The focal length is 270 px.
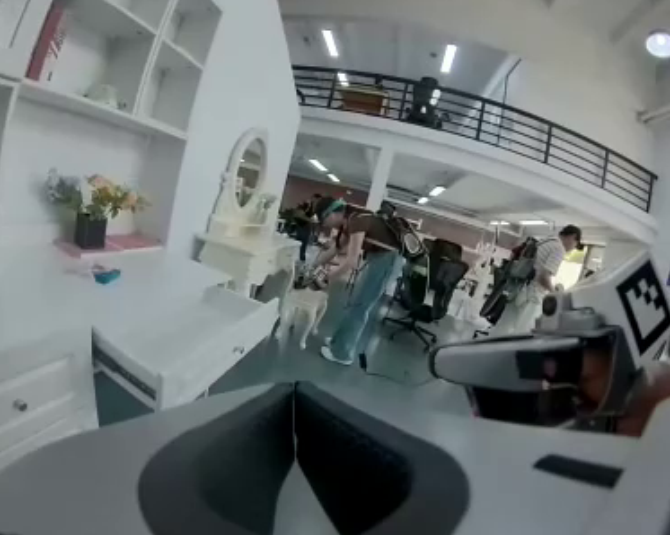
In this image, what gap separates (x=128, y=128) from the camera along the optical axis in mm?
871

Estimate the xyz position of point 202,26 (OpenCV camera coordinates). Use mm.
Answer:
(-556, -1092, 861)

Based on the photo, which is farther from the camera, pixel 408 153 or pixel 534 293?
pixel 408 153

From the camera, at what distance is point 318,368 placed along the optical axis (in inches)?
75.19

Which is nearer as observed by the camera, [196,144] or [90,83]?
[90,83]

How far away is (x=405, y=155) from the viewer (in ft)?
13.952

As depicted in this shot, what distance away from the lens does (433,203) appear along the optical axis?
5.829 m

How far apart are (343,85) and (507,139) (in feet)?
9.714

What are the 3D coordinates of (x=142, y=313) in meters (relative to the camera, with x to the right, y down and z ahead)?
(-0.492, 0.124, 0.587)

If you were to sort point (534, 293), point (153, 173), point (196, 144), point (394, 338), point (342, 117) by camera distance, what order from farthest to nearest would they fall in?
point (342, 117), point (394, 338), point (534, 293), point (196, 144), point (153, 173)

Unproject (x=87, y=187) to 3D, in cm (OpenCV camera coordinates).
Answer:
(-93.3, -30.7, 74.9)

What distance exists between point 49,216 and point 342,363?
6.641ft

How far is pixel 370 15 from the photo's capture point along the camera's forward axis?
366.7 centimetres

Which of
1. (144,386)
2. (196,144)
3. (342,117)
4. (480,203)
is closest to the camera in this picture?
(144,386)

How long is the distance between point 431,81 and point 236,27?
13.235 ft

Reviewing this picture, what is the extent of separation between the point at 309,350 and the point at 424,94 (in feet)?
14.846

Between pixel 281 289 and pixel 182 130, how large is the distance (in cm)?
169.7

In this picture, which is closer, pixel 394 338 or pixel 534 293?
pixel 534 293

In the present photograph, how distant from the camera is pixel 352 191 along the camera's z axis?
5.926 m

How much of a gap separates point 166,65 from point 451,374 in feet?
4.668

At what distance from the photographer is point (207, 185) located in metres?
1.572

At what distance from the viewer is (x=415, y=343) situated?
288.0 cm

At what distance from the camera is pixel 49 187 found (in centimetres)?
58.3
